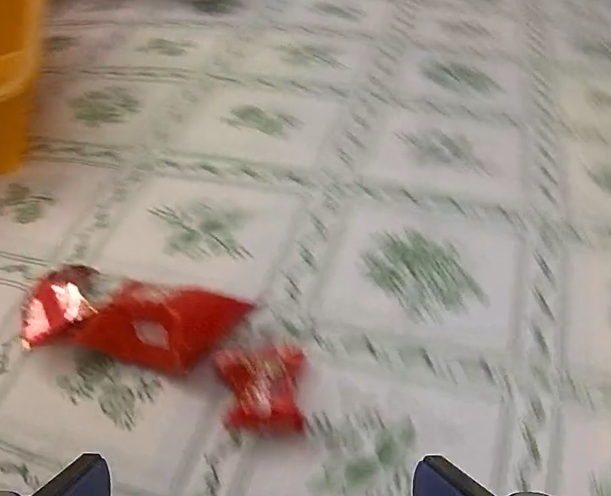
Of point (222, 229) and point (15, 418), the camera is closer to point (15, 418).
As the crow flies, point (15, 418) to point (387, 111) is 24.9 cm.
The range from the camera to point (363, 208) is 28.9 cm.
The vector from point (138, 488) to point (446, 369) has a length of 11.7 cm.
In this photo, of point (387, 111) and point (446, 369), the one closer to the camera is point (446, 369).
